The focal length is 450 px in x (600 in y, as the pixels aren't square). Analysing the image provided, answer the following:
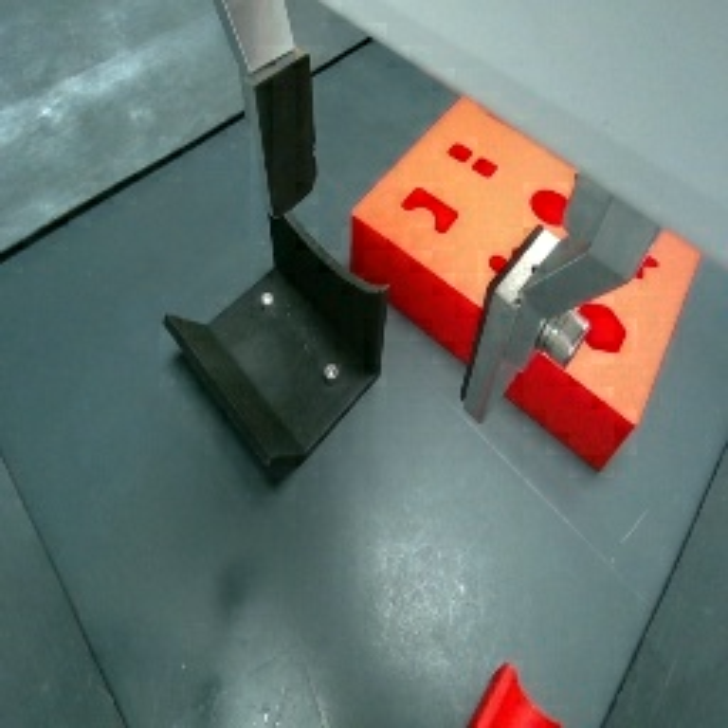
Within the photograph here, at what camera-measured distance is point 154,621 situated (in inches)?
10.28

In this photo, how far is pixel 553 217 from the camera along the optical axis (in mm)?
383

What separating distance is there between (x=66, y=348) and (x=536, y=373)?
0.356 metres

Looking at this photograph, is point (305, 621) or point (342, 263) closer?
point (305, 621)

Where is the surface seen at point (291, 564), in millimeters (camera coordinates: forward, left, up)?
(278, 40, -95)

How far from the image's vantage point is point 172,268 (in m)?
0.388

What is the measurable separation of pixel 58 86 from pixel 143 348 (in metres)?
0.217

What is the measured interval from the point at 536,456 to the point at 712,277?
0.793 feet

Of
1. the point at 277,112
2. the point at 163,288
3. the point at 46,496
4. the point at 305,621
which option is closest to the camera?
the point at 277,112

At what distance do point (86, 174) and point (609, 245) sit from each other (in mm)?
460

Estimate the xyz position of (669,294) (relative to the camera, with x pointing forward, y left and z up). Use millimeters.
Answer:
(323, -231, 38)

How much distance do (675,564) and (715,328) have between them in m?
0.180

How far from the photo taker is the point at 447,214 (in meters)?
0.365

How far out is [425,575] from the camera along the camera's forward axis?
0.910 ft

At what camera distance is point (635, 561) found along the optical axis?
28.4 centimetres

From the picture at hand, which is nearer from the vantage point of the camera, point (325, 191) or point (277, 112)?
point (277, 112)

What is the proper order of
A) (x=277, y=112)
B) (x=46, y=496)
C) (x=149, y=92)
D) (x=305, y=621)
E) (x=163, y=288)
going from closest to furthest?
(x=277, y=112)
(x=305, y=621)
(x=46, y=496)
(x=163, y=288)
(x=149, y=92)

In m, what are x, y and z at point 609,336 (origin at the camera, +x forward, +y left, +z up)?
(0.312, -0.180, 0.014)

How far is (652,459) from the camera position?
318 mm

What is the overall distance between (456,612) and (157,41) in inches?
18.80

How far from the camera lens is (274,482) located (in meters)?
0.303

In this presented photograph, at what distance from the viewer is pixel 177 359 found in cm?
34.5
